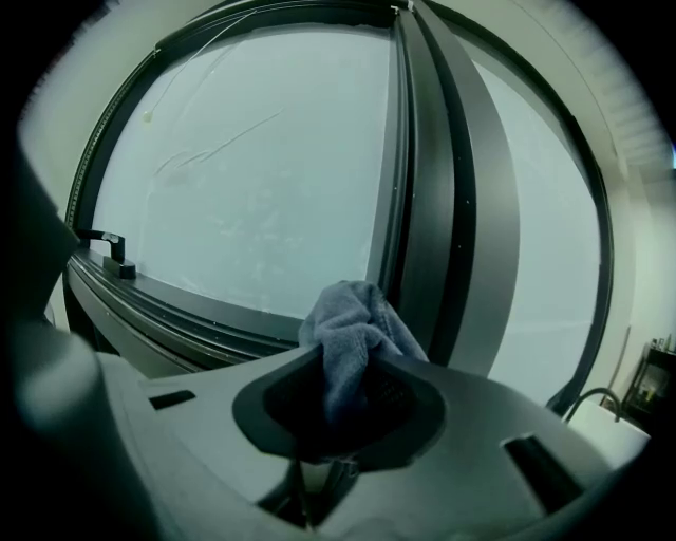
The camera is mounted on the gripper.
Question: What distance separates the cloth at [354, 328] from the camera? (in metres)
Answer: Around 0.094 m.

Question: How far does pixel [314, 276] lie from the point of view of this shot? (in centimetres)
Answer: Around 17.6 cm.

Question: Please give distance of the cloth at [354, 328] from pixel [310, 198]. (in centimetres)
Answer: Around 14.5 cm.

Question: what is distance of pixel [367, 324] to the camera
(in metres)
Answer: Around 0.096 m.

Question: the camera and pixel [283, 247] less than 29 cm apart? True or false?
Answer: True.

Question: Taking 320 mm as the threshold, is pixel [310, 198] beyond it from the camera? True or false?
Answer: False.

